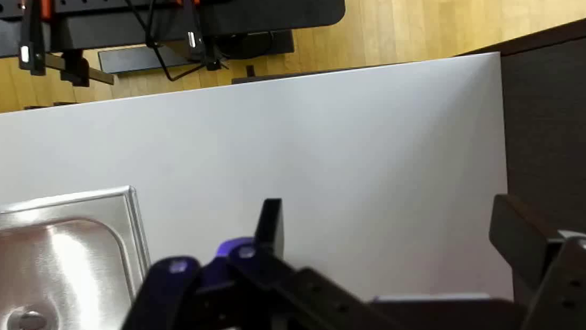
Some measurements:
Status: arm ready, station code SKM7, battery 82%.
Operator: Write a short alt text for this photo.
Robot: A robot's view looking down on a white countertop with a metal sink at one corner and wooden flooring beyond.
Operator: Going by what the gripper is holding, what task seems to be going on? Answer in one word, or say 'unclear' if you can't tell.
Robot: Unclear
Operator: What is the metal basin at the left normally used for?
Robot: Washing dishes or hands
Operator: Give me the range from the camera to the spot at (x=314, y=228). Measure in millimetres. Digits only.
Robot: 549
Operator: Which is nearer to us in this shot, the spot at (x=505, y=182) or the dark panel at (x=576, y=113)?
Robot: dark panel at (x=576, y=113)
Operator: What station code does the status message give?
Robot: The station code is SKM7.
